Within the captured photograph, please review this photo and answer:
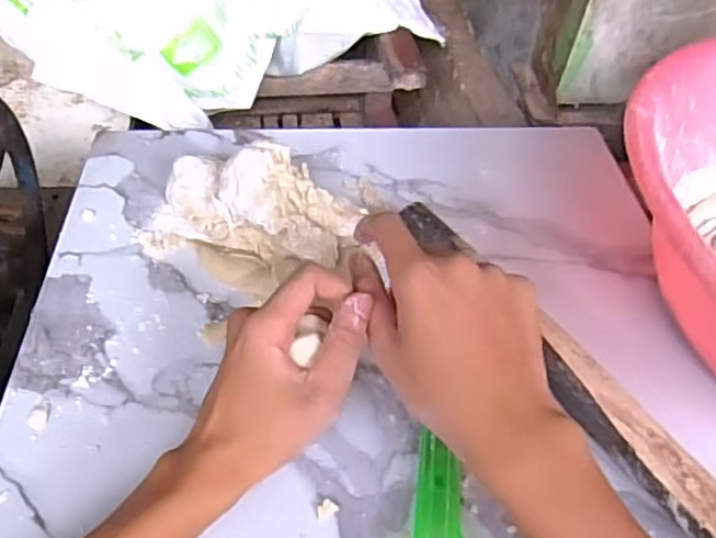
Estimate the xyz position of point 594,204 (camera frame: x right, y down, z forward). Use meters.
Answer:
(0.197, -0.055, 0.599)

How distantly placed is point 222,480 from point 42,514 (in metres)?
0.125

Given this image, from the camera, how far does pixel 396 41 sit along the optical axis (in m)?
1.058

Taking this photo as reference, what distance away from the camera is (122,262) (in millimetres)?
508

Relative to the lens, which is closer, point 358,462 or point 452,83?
point 358,462

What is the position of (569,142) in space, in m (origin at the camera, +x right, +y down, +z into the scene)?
(0.191, -0.118, 0.647)

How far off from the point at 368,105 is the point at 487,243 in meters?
0.773

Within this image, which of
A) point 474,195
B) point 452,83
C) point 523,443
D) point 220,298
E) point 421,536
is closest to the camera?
point 523,443

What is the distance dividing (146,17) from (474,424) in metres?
0.900

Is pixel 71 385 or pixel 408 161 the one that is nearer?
pixel 71 385

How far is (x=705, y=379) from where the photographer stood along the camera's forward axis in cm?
48.6

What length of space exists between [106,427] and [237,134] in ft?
1.080

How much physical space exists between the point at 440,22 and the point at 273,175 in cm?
88.7

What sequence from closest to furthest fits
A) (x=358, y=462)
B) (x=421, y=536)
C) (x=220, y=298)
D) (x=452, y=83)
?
(x=421, y=536) < (x=358, y=462) < (x=220, y=298) < (x=452, y=83)

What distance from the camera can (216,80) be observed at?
1017mm

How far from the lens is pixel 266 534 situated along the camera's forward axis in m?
0.376

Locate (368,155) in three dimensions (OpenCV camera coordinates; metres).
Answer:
(0.008, -0.108, 0.628)

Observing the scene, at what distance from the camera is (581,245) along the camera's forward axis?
0.569m

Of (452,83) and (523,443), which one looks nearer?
(523,443)

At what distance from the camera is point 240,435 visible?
0.337m

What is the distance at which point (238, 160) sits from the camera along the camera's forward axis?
0.490 metres

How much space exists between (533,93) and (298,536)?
832 mm

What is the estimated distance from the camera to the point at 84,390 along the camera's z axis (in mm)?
427
